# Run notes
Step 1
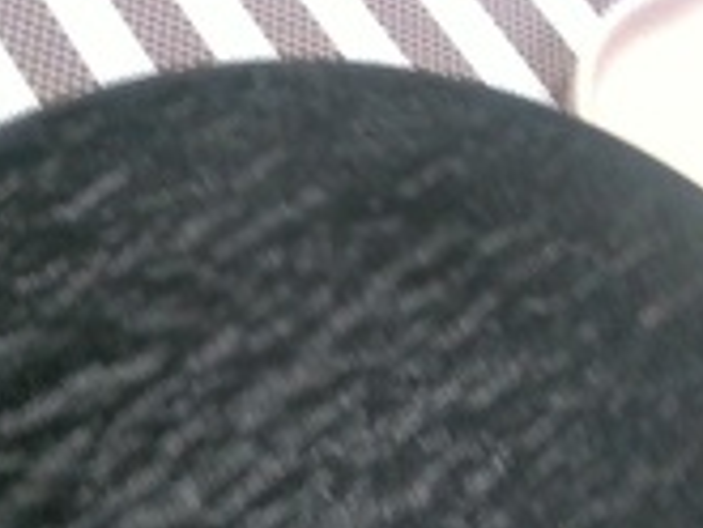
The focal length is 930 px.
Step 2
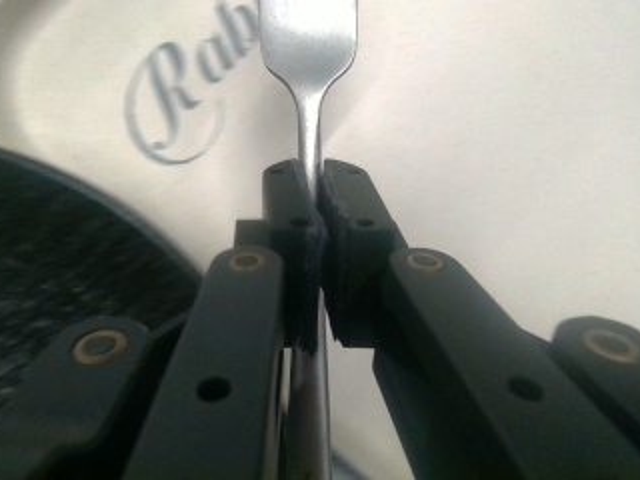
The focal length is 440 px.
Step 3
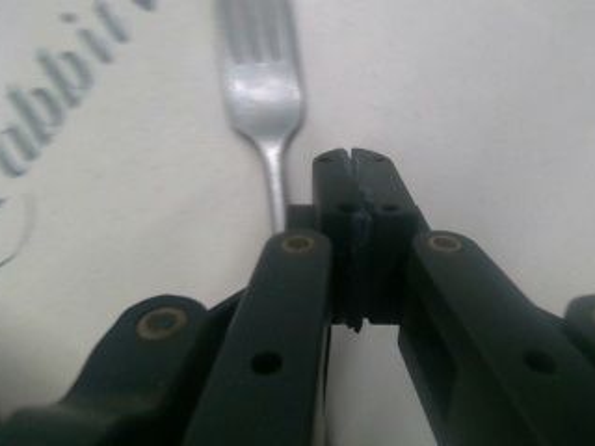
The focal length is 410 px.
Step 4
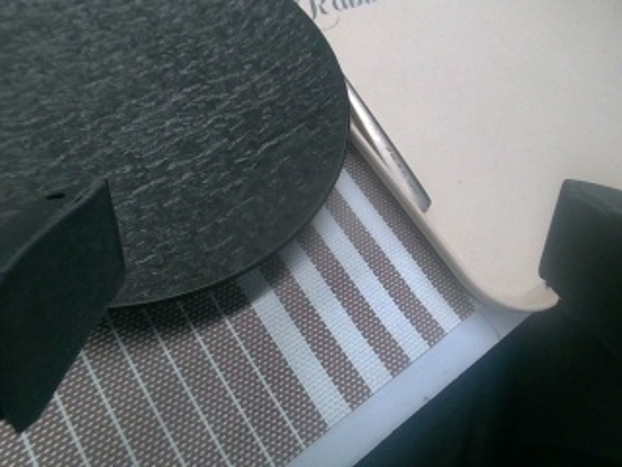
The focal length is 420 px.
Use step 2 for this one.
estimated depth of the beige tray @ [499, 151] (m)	0.154
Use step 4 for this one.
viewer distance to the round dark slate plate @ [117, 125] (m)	0.183
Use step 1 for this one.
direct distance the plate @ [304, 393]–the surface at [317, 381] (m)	0.003
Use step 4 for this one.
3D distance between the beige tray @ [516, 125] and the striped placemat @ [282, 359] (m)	0.200
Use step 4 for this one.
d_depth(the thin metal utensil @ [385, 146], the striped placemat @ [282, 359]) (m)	0.059
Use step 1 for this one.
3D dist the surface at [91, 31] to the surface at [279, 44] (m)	0.036
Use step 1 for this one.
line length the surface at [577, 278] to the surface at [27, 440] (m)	0.092
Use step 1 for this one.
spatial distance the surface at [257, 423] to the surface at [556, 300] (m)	0.054
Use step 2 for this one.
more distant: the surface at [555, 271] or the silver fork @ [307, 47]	surface at [555, 271]
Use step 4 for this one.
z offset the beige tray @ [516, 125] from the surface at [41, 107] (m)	0.080
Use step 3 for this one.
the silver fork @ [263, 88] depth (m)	0.124
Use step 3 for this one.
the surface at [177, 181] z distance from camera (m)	0.123
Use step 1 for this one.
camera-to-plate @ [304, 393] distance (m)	0.145
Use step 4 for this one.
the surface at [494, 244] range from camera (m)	0.216
